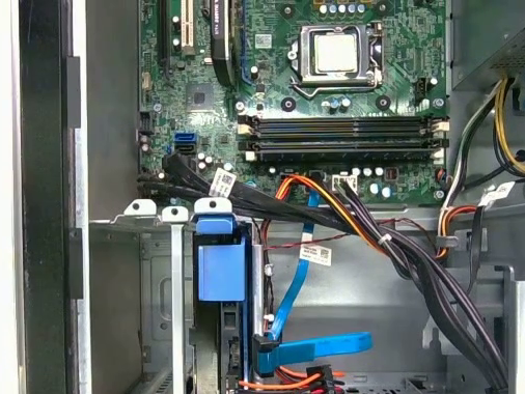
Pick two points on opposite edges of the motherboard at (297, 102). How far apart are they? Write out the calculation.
True size ~ 24.5 cm
Edges: (140, 102), (446, 102)
Apparent size = 446 - 140 = 306 px
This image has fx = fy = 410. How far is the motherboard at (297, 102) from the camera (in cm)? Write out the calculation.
Distance = focal length * true size / apparent size = 410 * 24.5 / 306 = 32.8 cm
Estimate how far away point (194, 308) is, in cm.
19.8
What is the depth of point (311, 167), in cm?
32.5
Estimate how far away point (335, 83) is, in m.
0.325
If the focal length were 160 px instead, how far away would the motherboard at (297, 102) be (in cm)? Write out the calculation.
Distance = focal length * true size / apparent size = 160 * 24.5 / 306 = 12.8 cm
